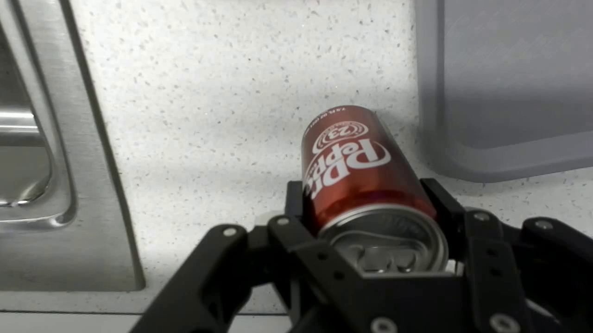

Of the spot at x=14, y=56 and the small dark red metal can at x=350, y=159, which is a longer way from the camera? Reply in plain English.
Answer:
The spot at x=14, y=56 sits farther back.
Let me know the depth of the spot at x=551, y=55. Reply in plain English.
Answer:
Close to 21.7 centimeters.
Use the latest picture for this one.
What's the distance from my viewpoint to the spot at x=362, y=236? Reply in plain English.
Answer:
Approximately 13.1 centimeters.
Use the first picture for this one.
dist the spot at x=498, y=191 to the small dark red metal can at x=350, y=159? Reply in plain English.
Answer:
Approximately 18.7 centimeters.
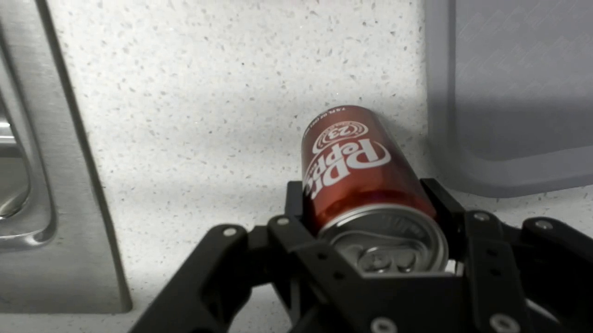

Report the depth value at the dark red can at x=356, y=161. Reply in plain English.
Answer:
Estimated at 14.6 centimeters.
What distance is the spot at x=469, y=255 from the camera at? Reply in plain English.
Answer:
Looks like 9.2 centimeters.
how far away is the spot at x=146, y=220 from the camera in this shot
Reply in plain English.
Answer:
25.8 centimeters.
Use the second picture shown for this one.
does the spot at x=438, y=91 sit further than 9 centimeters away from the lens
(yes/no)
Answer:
yes
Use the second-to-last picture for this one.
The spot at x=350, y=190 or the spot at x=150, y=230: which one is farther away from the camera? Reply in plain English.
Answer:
The spot at x=150, y=230, I'd say.
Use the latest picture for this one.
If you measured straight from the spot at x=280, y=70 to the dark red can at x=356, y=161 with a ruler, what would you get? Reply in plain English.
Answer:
Roughly 8.8 centimeters.
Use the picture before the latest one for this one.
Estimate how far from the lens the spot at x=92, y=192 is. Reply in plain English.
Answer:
Somewhere near 26.9 centimeters.
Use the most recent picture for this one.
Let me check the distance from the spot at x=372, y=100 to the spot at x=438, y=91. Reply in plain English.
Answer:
Just about 3.8 centimeters.
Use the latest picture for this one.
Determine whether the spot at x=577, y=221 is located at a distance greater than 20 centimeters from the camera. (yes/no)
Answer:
yes
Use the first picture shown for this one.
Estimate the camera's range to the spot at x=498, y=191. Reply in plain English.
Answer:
Approximately 27.3 centimeters.
